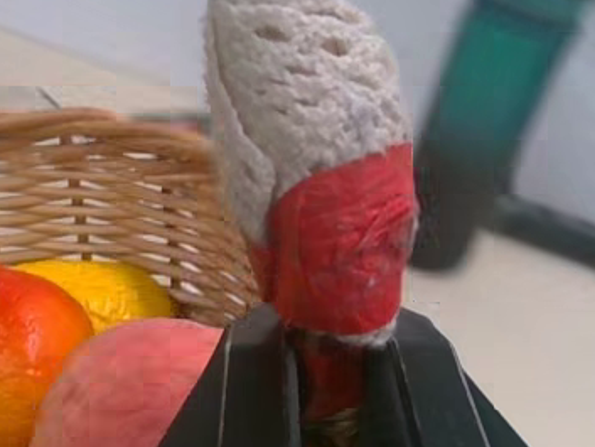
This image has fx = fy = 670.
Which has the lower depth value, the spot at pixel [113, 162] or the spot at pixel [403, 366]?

spot at pixel [403, 366]

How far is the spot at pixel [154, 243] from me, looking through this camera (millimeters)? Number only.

248

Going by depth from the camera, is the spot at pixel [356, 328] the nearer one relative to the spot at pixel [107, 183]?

yes

